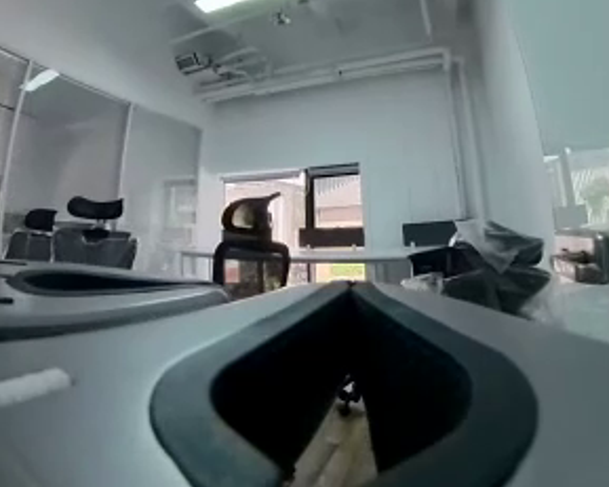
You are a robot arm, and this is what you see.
* **depth of the handle at [586, 256]:** 1.2 ft
* **viewer distance to the point at [133, 176]:** 11.7 ft
* **Euclidean distance the handle at [586, 256] to the point at [593, 203]:** 0.3 ft
* **closer one (the point at [593, 203], the point at [308, 91]):** the point at [593, 203]
* **straight-line distance the point at [300, 228] to the point at [102, 127]:** 8.5 ft
* **the point at [102, 127] depth:** 10.2 ft
* **distance from camera to the point at [274, 159]:** 13.8 ft
